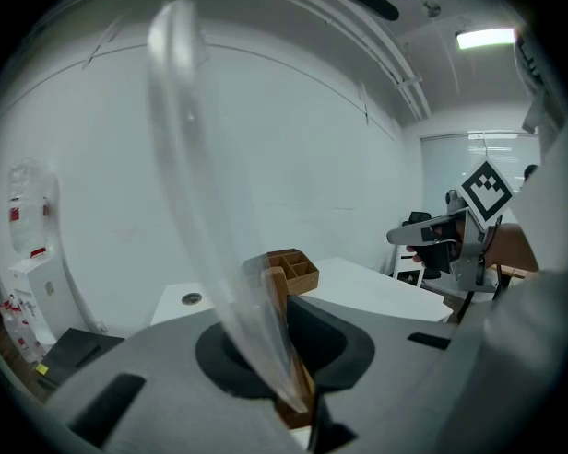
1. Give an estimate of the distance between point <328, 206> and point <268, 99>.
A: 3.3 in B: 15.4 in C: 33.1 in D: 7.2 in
C
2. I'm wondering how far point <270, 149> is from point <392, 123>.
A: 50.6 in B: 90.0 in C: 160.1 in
B
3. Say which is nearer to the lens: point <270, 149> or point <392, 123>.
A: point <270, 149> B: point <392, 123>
A
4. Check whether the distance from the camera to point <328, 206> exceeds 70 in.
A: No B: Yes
A
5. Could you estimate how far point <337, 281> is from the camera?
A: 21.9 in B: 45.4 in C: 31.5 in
A
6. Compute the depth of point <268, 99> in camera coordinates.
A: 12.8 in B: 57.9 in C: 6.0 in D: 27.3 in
D
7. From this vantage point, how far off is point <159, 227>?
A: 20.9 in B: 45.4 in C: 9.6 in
A
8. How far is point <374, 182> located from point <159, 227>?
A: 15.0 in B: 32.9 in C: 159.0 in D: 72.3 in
D
